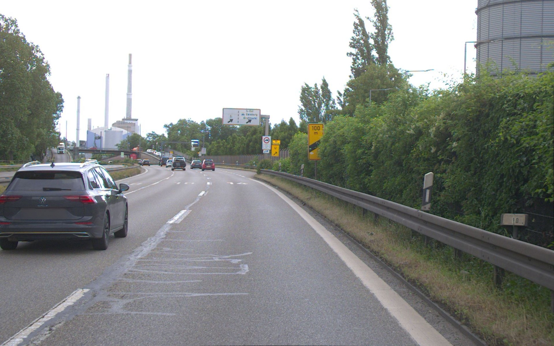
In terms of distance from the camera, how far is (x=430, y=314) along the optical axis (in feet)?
32.1

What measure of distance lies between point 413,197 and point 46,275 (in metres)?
8.65

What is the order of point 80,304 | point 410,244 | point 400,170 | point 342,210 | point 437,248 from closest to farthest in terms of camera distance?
point 80,304 → point 437,248 → point 410,244 → point 400,170 → point 342,210

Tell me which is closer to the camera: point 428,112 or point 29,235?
point 29,235

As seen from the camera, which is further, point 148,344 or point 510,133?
point 510,133

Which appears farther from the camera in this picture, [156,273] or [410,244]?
[410,244]

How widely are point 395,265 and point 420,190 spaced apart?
5.57 metres

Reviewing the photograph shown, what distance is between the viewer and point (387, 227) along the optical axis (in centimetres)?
1872

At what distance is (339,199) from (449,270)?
1742cm

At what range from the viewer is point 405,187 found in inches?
791

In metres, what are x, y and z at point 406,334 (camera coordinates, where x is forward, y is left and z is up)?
(8.76, -1.16, -1.45)

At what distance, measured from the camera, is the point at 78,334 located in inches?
336

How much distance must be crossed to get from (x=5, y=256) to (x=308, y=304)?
6507mm

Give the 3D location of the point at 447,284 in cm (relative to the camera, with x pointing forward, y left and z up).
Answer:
(1075, -188, -124)

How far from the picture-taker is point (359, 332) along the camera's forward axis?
8.72 meters

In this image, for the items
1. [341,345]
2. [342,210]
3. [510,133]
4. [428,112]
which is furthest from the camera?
[342,210]

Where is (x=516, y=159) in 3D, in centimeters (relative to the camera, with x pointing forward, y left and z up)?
(1223, -299, 13)

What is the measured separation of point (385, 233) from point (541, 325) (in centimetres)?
947

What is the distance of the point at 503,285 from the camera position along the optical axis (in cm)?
987

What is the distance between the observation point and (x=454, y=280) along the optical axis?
11.0m

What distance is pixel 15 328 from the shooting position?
883 cm

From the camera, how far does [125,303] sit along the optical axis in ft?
34.4

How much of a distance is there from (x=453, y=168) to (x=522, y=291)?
7416 mm
